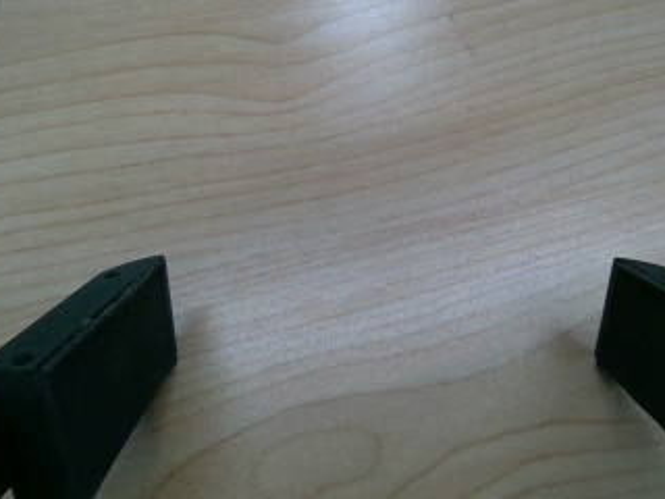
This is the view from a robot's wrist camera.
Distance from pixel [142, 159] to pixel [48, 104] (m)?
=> Approximately 0.038 meters.
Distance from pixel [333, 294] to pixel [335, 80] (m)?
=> Approximately 0.068 meters.
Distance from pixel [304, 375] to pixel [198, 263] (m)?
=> Approximately 0.038 meters.
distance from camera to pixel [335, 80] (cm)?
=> Estimated at 13.5 centimeters.
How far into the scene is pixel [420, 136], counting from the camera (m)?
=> 0.126 meters.
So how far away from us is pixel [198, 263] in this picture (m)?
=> It's about 0.111 meters away.
